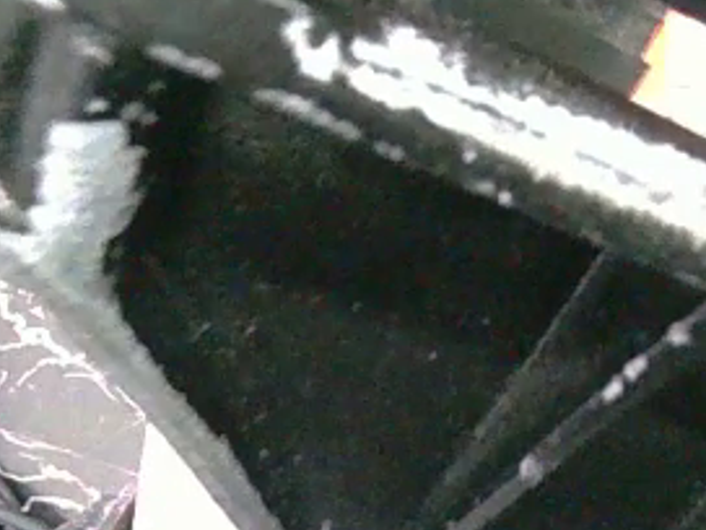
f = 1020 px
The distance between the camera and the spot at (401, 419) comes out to 8.1cm.
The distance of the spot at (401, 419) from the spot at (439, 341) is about 0.8cm.
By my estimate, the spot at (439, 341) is 7.7cm from the camera.
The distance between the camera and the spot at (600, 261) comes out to 7.2cm.
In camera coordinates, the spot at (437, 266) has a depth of 7.3cm.
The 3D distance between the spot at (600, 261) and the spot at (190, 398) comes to 3.1cm.
